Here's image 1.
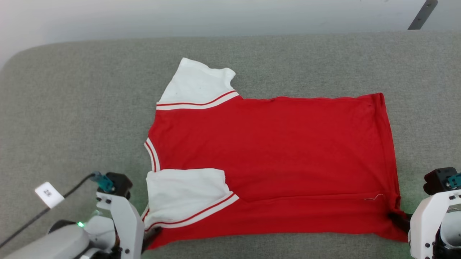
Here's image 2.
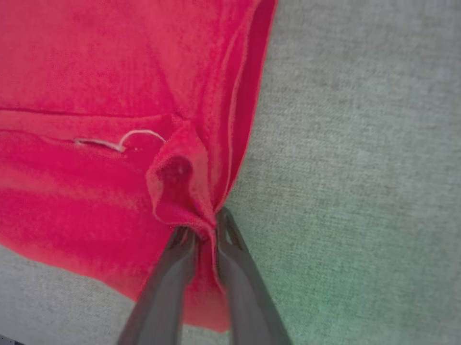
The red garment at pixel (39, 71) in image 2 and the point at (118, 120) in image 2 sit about 4 cm from each other.
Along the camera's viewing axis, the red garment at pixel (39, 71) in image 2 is 9 cm out.
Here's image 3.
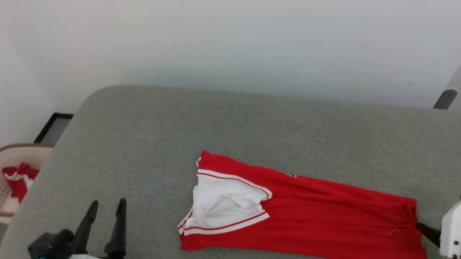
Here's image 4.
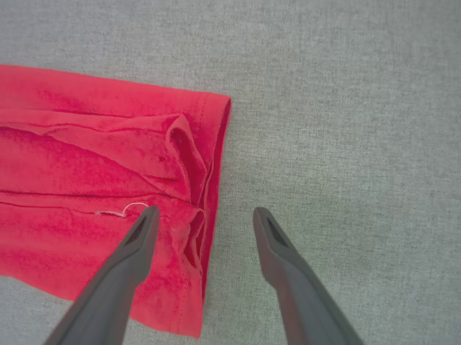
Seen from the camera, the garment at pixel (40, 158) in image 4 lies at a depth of 13 cm.
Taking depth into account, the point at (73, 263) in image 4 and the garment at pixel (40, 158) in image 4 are 7 cm apart.
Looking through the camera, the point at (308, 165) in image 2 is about 9 cm away.
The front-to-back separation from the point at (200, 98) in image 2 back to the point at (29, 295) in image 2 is 2 cm.
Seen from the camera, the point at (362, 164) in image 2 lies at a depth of 9 cm.
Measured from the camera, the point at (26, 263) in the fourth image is 13 cm away.
